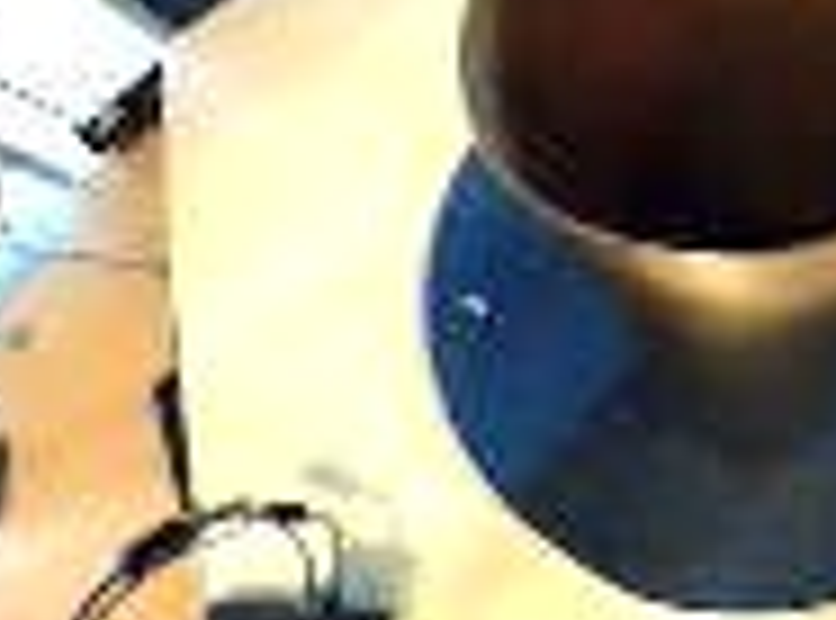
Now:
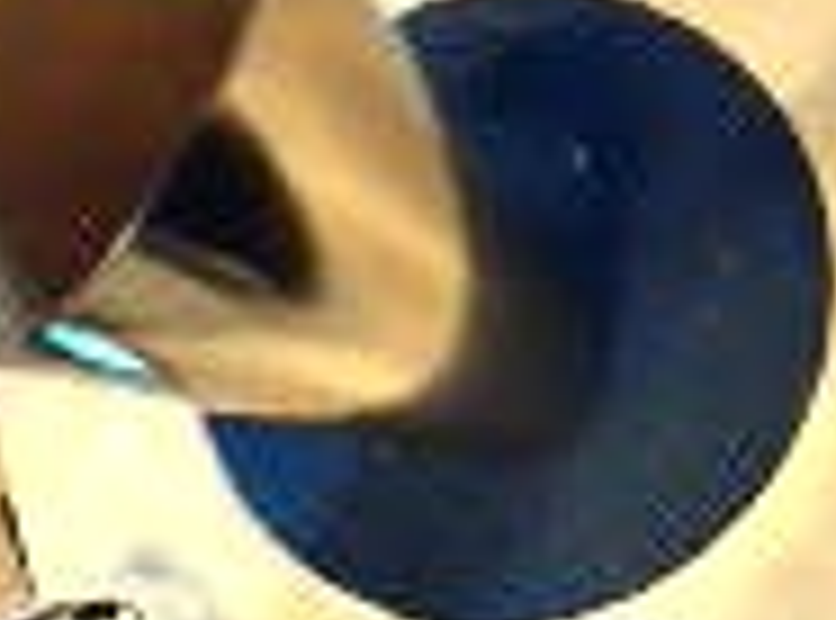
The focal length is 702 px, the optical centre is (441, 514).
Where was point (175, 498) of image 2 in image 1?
[382, 417]
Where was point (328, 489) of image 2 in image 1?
[543, 441]
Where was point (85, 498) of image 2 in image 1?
[273, 399]
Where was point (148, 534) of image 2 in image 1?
[337, 446]
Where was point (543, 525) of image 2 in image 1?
[749, 520]
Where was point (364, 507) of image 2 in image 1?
[579, 466]
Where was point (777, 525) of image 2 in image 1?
out of view
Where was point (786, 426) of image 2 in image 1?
out of view
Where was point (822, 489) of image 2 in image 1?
out of view
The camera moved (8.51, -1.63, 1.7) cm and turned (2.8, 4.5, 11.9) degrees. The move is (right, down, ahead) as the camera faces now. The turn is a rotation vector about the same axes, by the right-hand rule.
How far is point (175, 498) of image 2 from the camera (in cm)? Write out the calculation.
Match in image 1: (382, 417)
Lens distortion: too large to triangulate
Estimated depth ≈ 46.0 cm
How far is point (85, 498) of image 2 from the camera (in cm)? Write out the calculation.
Match in image 1: (273, 399)
Lens distortion: too large to triangulate
Estimated depth ≈ 50.5 cm
